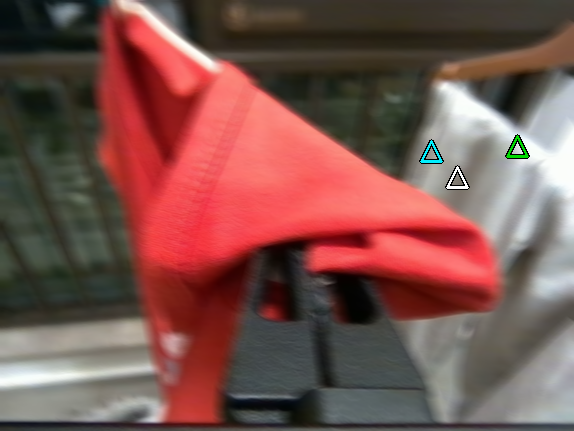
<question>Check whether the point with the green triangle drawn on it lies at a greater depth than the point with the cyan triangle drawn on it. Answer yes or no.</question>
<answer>No.</answer>
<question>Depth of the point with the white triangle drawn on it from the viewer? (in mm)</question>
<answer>~511 millimeters.</answer>
